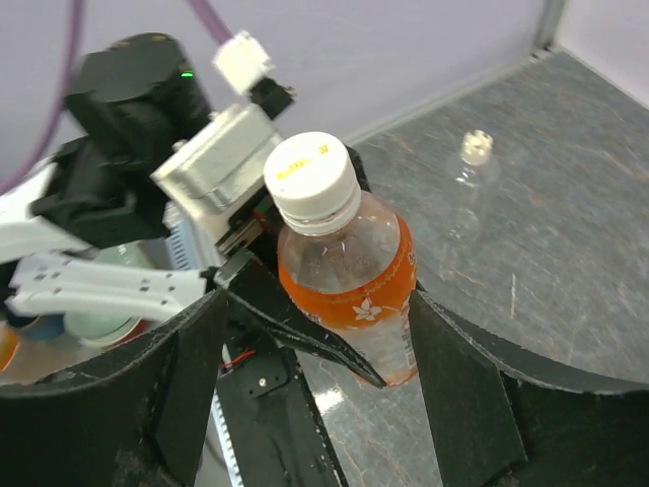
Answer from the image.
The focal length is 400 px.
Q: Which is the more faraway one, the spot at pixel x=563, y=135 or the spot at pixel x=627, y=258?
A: The spot at pixel x=563, y=135
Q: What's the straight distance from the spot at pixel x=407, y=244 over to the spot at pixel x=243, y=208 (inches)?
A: About 3.3 inches
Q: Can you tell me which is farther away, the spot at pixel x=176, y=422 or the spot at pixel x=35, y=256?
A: The spot at pixel x=35, y=256
